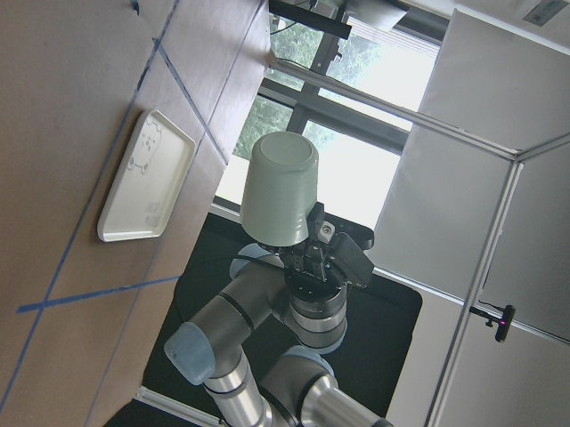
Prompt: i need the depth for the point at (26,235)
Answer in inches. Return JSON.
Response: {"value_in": 15.7}

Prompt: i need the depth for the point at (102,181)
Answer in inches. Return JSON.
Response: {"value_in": 19.6}

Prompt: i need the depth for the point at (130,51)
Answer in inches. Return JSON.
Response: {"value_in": 18.2}

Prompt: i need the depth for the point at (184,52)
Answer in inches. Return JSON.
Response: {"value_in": 23.2}

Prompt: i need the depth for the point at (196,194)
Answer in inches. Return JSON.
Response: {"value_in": 33.1}

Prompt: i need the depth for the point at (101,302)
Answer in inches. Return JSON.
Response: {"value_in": 23.4}

